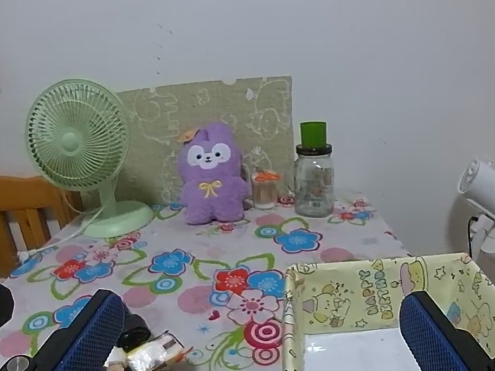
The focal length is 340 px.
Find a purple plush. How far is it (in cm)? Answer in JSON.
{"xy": [210, 158], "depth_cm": 68.4}
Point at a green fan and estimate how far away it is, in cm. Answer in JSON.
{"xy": [75, 124], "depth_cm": 52.2}
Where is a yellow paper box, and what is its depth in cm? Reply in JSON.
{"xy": [334, 297], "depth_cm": 31.9}
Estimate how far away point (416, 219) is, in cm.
83.7
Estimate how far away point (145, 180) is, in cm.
79.5
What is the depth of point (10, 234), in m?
0.819
